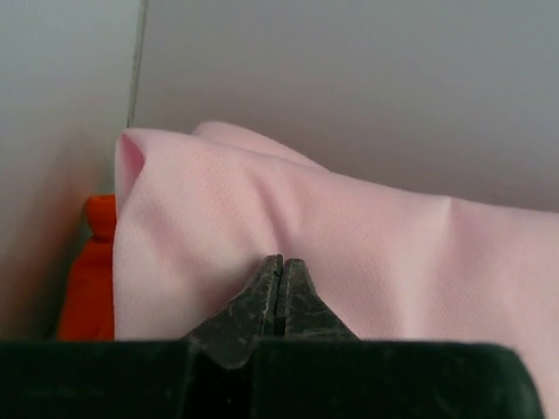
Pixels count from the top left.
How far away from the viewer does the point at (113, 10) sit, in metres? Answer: 0.150
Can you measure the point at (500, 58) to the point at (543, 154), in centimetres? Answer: 6.2
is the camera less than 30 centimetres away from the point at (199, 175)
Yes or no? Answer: Yes.
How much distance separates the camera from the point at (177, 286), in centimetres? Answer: 13.6
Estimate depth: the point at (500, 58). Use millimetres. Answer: 171
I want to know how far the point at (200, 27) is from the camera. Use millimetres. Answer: 174
